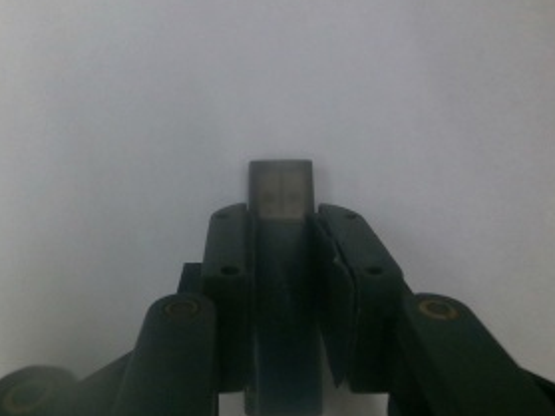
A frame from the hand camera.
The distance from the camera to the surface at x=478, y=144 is 11.8 cm.
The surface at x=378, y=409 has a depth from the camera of 11.0 cm.
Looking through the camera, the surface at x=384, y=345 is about 7.3 cm away.
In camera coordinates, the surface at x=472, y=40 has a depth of 12.1 cm.
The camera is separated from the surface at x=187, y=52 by 12.1 cm.
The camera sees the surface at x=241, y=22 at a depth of 12.2 cm.
